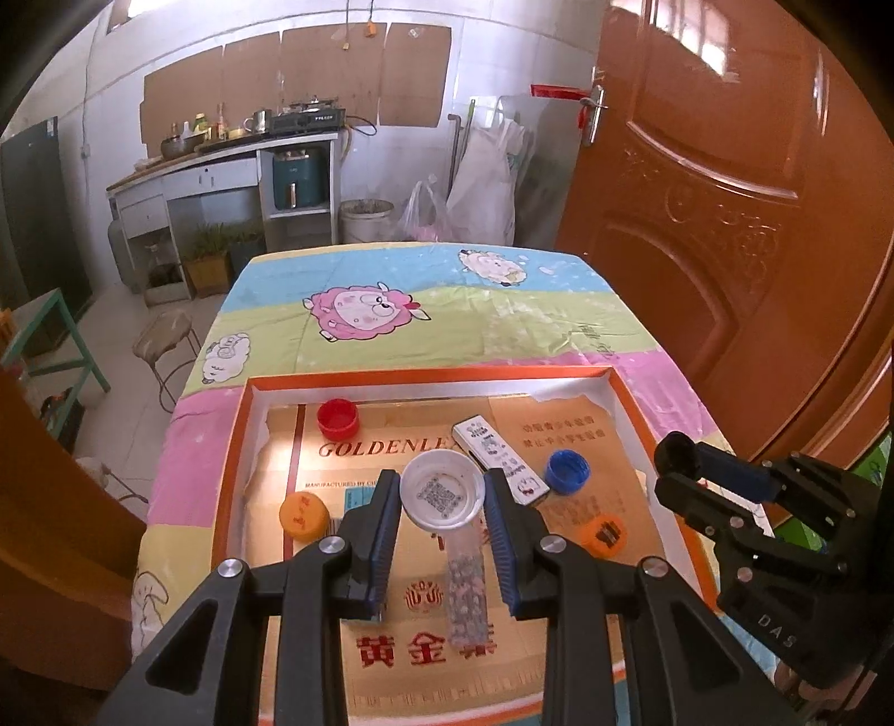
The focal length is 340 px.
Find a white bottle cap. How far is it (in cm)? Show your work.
Pixel: (442, 485)
Edges: (434, 450), (450, 530)
Size in the image = √((450 - 434)² + (530 - 450)²) = 82 px
Real size ≈ 3.0 cm
Distance from the camera = focal length × real size / size in the image = 340 × 3.0 / 82 = 12.4 cm
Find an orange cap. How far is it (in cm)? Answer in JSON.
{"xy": [302, 512], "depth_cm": 17.9}
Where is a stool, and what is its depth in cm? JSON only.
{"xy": [172, 326], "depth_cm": 86.1}
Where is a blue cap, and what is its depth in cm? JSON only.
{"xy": [566, 472], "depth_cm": 22.4}
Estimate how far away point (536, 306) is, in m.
0.390
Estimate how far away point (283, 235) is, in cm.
143.4
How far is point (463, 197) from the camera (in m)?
1.262
